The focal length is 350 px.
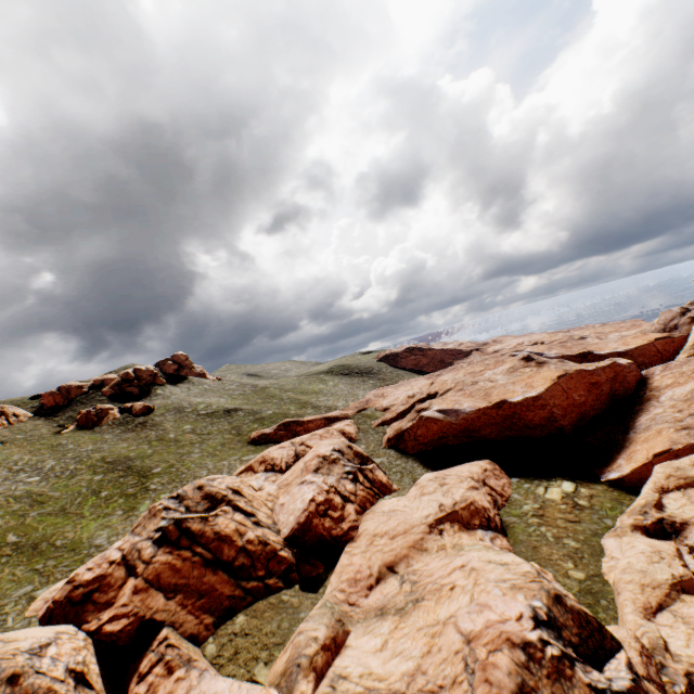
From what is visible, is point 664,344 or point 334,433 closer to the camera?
point 334,433

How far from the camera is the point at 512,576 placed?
20.4 m

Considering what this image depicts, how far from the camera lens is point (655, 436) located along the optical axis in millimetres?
38656

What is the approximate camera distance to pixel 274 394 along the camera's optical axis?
78688 millimetres

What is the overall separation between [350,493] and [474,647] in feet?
61.3

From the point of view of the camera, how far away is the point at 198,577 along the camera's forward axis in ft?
86.1

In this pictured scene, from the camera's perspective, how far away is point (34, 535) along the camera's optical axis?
34.5 metres

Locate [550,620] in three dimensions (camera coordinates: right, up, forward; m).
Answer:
(10.36, -13.96, 17.69)

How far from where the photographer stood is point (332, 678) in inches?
776

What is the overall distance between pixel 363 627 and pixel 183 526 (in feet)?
51.9

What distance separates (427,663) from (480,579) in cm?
523

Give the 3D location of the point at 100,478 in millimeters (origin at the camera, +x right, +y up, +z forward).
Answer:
(-32414, -17311, 45594)

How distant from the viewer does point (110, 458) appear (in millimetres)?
50750

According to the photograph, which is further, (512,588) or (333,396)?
(333,396)

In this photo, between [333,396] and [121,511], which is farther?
[333,396]

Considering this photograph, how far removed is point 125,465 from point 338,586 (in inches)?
1475

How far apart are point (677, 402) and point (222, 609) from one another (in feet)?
188

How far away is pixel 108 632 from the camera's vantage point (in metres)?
22.5

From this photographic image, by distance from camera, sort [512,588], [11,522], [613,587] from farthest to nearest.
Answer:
[11,522] → [613,587] → [512,588]

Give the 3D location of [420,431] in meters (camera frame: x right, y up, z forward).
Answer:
(10.25, -11.77, 48.59)

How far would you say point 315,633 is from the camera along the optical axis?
2161cm

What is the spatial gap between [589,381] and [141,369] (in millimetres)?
82612

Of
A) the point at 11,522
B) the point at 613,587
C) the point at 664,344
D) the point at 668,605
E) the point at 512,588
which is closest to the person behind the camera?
the point at 512,588
